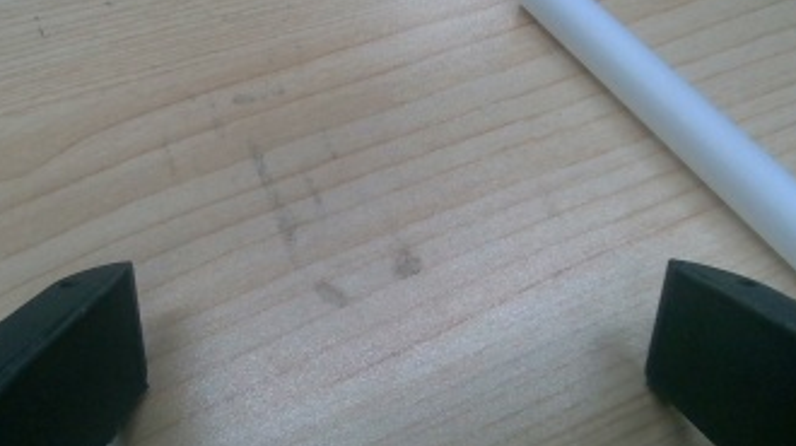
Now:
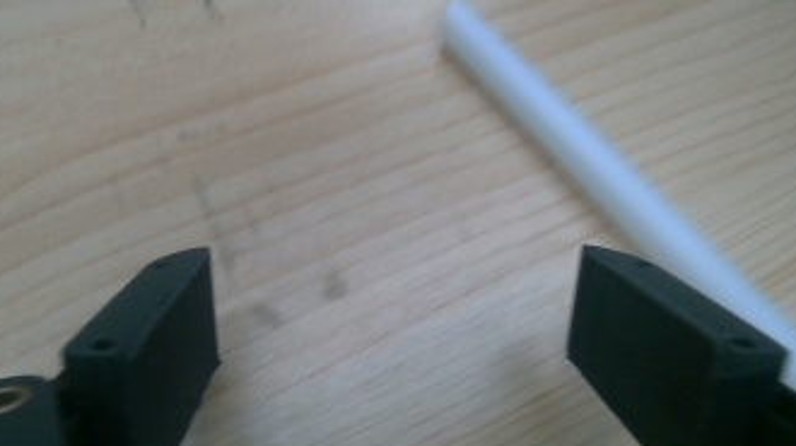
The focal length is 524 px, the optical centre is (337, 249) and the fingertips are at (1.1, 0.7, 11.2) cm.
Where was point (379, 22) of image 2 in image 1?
out of view
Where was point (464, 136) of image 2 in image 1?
[549, 103]
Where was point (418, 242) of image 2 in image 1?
[500, 216]
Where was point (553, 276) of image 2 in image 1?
[655, 257]
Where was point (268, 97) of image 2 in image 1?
[331, 60]
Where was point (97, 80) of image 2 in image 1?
[148, 41]
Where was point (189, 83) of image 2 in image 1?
[245, 44]
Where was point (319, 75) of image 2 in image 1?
[386, 37]
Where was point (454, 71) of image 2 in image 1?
[537, 33]
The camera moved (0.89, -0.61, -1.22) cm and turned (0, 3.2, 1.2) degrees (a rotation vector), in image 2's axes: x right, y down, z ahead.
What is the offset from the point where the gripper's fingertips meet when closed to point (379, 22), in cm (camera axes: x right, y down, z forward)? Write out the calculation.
Same point in image 1: out of view, so can't triangulate
Estimated depth ≈ 15.8 cm
Right of the camera = (x - centre x) × depth / focal length = (379 - 337) × 15.8 / 524 = 1.3 cm
Down from the camera = (y - centre y) × depth / focal length = (22 - 249) × 15.8 / 524 = -6.8 cm
From the fingertips = (right, down, depth) - fingertips = (1.3, -6.8, 15.8) - (1.1, 0.7, 11.2) = (0.2, -7.5, 4.6) cm
If I closed now, would that point be between the fingertips? no
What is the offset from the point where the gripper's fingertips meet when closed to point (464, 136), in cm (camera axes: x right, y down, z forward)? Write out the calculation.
Same point in image 1: (549, 103)
Lens distortion: small
Without the rotation = (549, 103) rotated by (0, -3.2, -1.2) degrees = (513, 102)
Disparity in x = 513 - 464 = 49 px
Pixels from centre = 513 - 337 = 176 px
Depth = (focal length × move right - pixels from centre × move ahead) / disparity = (524 × 0.89 - 176 × (-1.22)) / 49 = (466.36 - (-214.72)) / 49 = 681.08 / 49 = 13.9 cm
Right of the camera = (x - centre x) × depth / focal length = (464 - 337) × 13.9 / 524 = 3.4 cm
Down from the camera = (y - centre y) × depth / focal length = (136 - 249) × 13.9 / 524 = -3.0 cm
From the fingertips = (right, down, depth) - fingertips = (3.4, -3.0, 13.9) - (1.1, 0.7, 11.2) = (2.3, -3.7, 2.7) cm
If I closed now, would that point be between the fingertips? no
